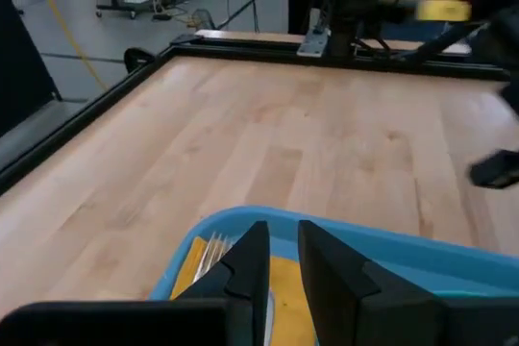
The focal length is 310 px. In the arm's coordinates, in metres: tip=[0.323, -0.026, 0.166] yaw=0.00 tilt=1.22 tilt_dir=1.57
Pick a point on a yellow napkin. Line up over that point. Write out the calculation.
Yellow napkin: pixel (292, 327)
Spot straight below the gripper: below the picture
Offset right in the picture ≈ 0.022 m
Offset up in the picture ≈ 0.038 m
Picture right, in the arm's axes = (cos(yaw), sin(yaw)) = (cos(0.00), sin(0.00)) = (1.000, 0.000)
Picture up, in the arm's axes = (-sin(yaw), cos(yaw)) = (0.000, 1.000)
Move = offset right * picture right + offset up * picture up = 0.022 * (1.000, 0.000) + 0.038 * (0.000, 1.000) = (0.022, 0.038) m
Target = tip + move = (0.323, -0.026) + (0.022, 0.038) = (0.345, 0.012) m
Distance to move = sqrt(0.022^2 + 0.038^2) = 0.044 m
Lined up before the move (within 0.02 m)? 0.044 >= 0.02, so no
